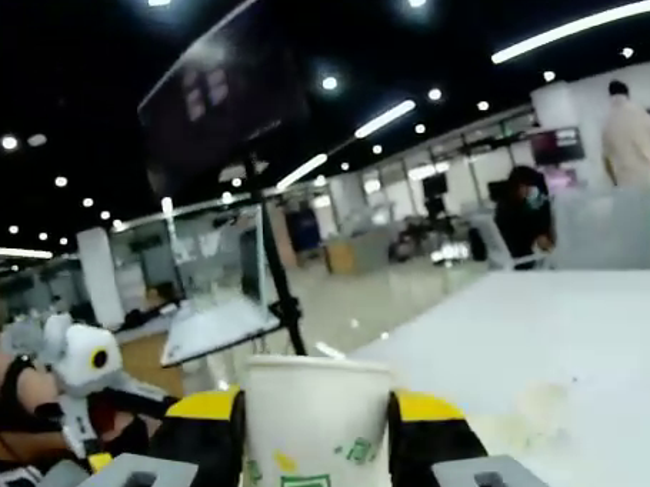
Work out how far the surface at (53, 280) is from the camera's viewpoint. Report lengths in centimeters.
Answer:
422.0 cm.
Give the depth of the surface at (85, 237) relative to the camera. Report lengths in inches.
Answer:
190.6 in.
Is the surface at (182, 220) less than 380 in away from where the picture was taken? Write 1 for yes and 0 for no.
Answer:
1
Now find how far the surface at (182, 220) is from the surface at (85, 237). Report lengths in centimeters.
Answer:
229.9 cm.
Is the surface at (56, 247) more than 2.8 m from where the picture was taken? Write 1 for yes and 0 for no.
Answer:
1
